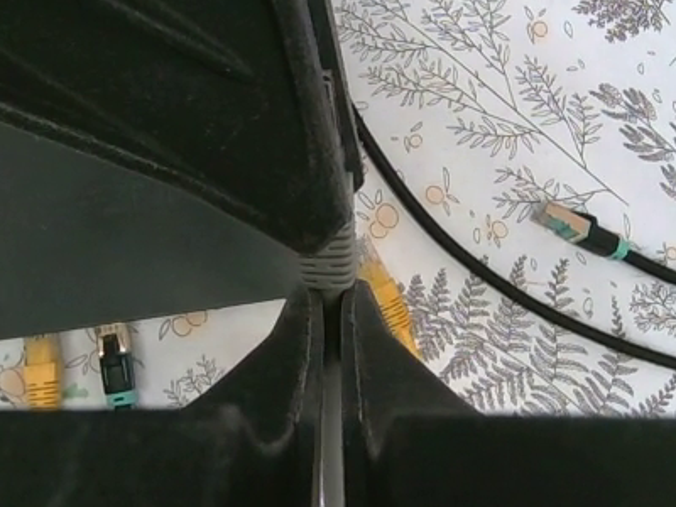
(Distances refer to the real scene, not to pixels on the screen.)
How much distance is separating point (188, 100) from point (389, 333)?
1.94 inches

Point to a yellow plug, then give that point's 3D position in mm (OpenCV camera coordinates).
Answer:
[44,376], at (-120, 50, 274)

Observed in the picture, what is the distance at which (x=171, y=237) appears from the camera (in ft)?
0.893

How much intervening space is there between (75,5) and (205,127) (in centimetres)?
2.6

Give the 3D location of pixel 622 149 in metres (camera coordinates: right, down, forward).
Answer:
(0.135, -0.049, 0.311)

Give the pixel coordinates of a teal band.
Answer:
[122, 397]

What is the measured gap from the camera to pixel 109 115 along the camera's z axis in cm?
10.5

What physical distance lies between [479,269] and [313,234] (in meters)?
0.194

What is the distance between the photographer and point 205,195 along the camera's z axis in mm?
115

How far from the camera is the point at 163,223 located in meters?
0.272

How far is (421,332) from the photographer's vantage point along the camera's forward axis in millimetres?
301

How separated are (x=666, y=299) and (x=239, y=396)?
0.916ft

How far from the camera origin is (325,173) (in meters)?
0.111

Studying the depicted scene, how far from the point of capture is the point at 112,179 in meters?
0.272

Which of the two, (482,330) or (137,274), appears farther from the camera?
(482,330)

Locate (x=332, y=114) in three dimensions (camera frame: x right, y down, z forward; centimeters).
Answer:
(-0.1, -2.3, 10.8)

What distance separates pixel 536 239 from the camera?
0.307m

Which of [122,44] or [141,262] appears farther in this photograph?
[141,262]
